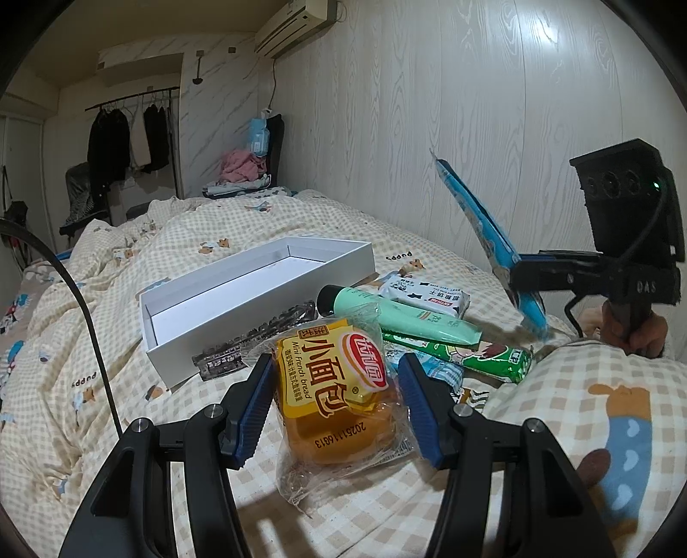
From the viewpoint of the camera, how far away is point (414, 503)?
0.081 m

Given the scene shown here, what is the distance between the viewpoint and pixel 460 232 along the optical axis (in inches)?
30.17

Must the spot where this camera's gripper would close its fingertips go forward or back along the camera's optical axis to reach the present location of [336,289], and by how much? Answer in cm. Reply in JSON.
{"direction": "forward", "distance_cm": 10.8}

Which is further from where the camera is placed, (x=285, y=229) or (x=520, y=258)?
(x=285, y=229)

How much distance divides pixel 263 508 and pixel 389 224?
100.7cm

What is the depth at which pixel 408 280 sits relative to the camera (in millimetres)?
269

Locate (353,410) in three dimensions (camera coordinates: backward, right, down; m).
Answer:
(-0.090, 0.006, 0.043)

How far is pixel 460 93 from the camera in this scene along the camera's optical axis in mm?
570

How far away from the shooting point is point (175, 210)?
2.981 ft

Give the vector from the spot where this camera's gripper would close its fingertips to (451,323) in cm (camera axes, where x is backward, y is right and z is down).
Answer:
(-5.3, 8.6, -1.2)

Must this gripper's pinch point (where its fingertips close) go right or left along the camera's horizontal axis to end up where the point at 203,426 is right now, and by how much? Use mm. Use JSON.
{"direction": "left", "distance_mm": 39}

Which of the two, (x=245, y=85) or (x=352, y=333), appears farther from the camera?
(x=245, y=85)

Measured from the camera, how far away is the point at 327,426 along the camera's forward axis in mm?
88

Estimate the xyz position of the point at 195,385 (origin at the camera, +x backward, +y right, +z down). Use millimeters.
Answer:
(-175, -109, 71)

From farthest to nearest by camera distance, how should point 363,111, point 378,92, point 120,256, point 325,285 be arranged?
1. point 363,111
2. point 378,92
3. point 120,256
4. point 325,285

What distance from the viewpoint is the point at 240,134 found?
1.790 meters

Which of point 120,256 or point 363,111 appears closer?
point 120,256

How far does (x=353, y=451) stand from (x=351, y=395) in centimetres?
2.4

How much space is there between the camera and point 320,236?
526 mm

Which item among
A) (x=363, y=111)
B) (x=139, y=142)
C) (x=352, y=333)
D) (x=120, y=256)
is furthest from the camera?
(x=139, y=142)

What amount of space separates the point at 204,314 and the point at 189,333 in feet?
0.434

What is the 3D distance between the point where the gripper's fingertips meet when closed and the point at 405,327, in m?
0.076

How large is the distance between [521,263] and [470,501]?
5.10 inches

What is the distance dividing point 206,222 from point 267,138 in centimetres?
121.7

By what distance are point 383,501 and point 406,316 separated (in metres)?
0.134

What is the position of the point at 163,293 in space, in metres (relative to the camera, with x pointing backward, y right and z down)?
(-0.316, -0.245, 0.001)

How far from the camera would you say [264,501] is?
0.314 ft
